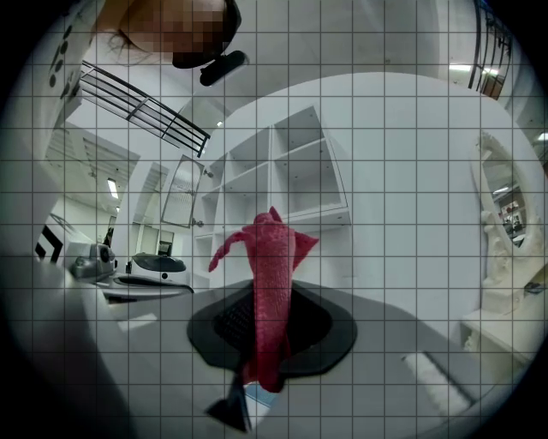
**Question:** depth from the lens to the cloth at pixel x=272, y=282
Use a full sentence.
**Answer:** Measured from the camera, the cloth at pixel x=272, y=282 is 7.8 cm away.

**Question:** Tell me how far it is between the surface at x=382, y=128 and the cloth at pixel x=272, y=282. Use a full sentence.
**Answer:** The surface at x=382, y=128 and the cloth at pixel x=272, y=282 are 94.6 cm apart.

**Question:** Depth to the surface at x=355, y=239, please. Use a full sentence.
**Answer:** The image puts the surface at x=355, y=239 at a depth of 32.2 cm.

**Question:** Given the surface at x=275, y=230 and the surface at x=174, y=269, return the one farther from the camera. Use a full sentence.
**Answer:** Of the surface at x=275, y=230 and the surface at x=174, y=269, the one sitting further away is the surface at x=174, y=269.

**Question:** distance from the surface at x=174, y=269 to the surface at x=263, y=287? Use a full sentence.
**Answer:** The distance separating the surface at x=174, y=269 and the surface at x=263, y=287 is roughly 130.1 cm.

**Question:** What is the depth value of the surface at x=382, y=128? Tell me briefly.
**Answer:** The surface at x=382, y=128 sits 53.8 cm from the camera.

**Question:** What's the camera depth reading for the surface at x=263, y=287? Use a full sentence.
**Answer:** Along the camera's viewing axis, the surface at x=263, y=287 is 7.8 cm out.

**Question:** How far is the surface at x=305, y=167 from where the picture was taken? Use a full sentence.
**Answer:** Seen from the camera, the surface at x=305, y=167 lies at a depth of 62.6 cm.

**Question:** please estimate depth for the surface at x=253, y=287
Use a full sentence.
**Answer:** Along the camera's viewing axis, the surface at x=253, y=287 is 8.4 cm out.

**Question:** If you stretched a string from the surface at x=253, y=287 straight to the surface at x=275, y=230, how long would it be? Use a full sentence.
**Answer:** The surface at x=253, y=287 and the surface at x=275, y=230 sit about 4.4 cm from each other.

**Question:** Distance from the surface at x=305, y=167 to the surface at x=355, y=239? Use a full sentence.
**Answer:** The 3D distance between the surface at x=355, y=239 and the surface at x=305, y=167 comes to 44.1 cm.

